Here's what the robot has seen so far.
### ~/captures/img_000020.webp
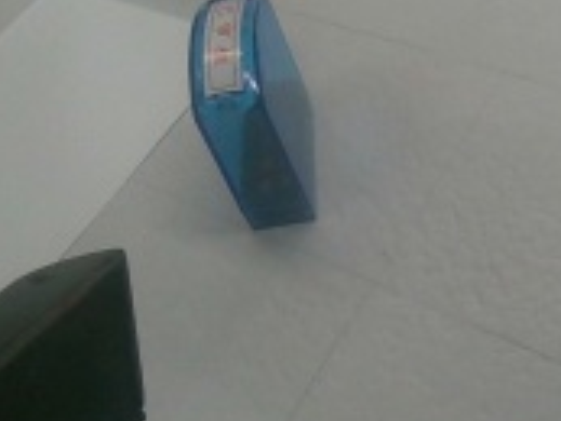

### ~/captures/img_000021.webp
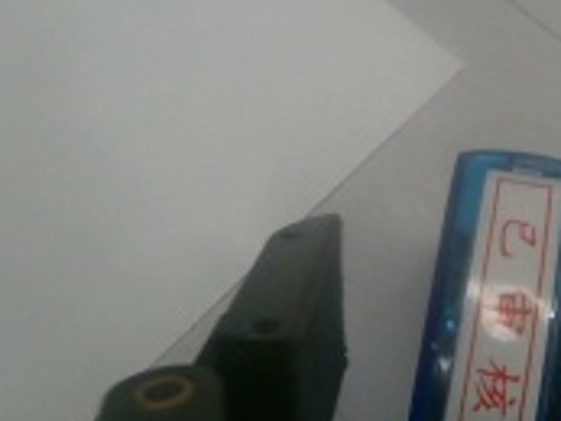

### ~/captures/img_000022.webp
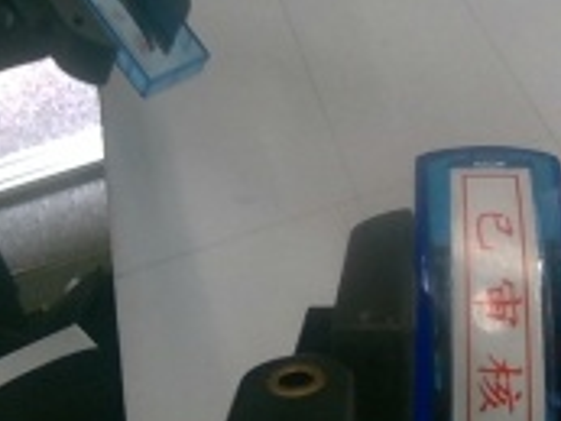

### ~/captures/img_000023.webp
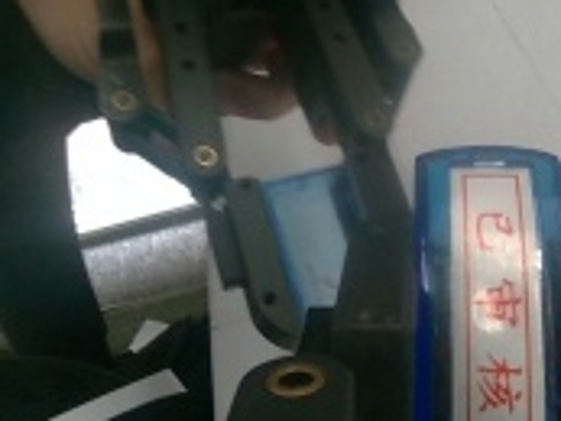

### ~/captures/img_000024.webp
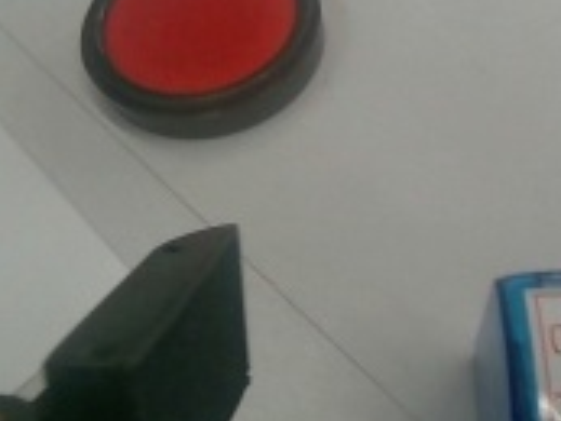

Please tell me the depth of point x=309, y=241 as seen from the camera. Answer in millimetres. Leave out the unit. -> 184
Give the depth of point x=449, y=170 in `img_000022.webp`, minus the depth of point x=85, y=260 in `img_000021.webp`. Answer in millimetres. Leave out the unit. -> -63
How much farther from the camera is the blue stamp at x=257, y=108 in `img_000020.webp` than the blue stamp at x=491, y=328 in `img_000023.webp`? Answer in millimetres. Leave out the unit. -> 105
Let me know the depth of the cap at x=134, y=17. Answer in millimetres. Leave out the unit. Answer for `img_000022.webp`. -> 222
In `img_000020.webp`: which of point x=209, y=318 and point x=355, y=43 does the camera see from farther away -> point x=355, y=43
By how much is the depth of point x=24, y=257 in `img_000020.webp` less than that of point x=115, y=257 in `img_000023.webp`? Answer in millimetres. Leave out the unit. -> 1167
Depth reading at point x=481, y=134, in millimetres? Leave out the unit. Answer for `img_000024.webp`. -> 189
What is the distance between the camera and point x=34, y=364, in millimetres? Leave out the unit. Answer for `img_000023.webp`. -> 389
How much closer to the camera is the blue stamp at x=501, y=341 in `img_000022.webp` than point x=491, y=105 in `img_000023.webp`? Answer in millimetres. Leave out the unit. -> 301
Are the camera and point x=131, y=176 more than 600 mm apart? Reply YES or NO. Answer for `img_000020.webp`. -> NO
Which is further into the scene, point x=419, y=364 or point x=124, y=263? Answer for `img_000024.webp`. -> point x=124, y=263
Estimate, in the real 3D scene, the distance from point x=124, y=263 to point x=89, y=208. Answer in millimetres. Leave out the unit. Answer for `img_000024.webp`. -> 21
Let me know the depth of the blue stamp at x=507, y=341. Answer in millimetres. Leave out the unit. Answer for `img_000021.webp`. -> 101
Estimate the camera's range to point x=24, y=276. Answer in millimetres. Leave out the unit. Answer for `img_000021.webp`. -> 162
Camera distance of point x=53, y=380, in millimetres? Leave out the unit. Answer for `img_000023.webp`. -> 382
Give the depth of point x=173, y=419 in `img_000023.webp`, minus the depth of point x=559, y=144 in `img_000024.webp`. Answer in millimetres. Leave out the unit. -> 154
